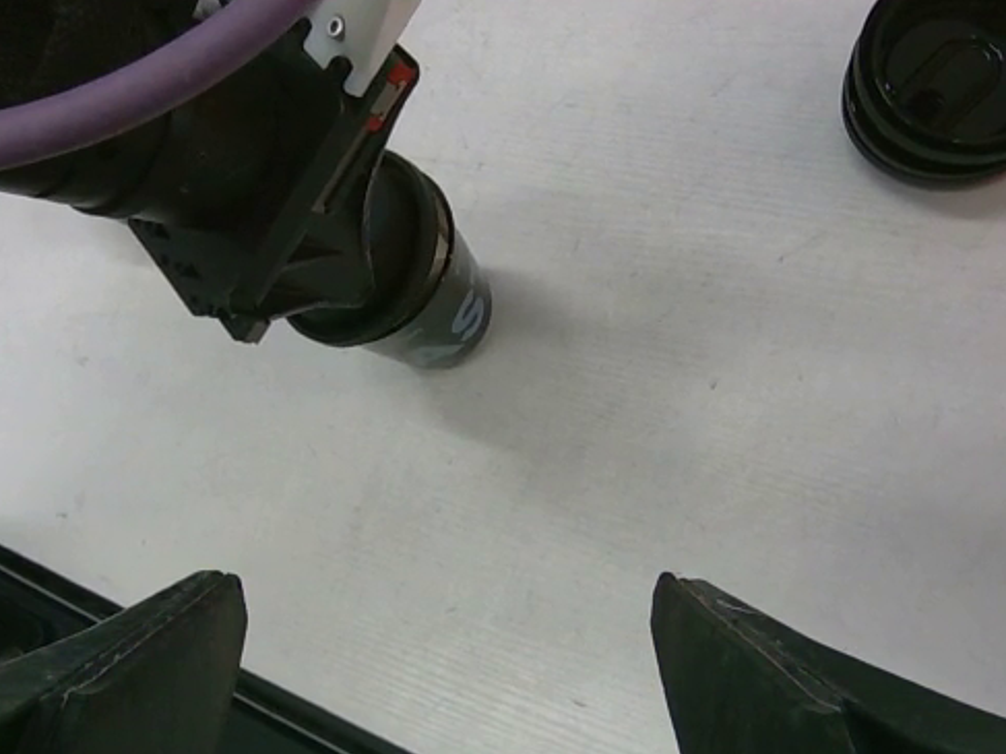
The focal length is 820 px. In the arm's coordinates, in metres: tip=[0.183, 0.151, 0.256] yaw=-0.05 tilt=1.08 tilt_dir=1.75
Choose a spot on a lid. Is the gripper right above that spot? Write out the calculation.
Lid: pixel (978, 56)
Going straight down, the gripper lands at: (650, 568)
Gap right in the picture ≈ 0.147 m
Gap up in the picture ≈ 0.211 m
Picture right, in the arm's axes = (cos(yaw), sin(yaw)) = (cos(-0.05), sin(-0.05)) = (0.999, -0.050)
Picture up, in the arm's axes = (-sin(yaw), cos(yaw)) = (0.050, 0.999)
Move = gap right × picture right + gap up × picture up = 0.147 × (0.999, -0.050) + 0.211 × (0.050, 0.999) = (0.157, 0.203) m
New position = tip + move = (0.183, 0.151) + (0.157, 0.203) = (0.340, 0.354) m
Distance to move = √(0.157² + 0.203²) = 0.257 m
Lined up (within 0.02 m)? 0.257 ≥ 0.02, so no
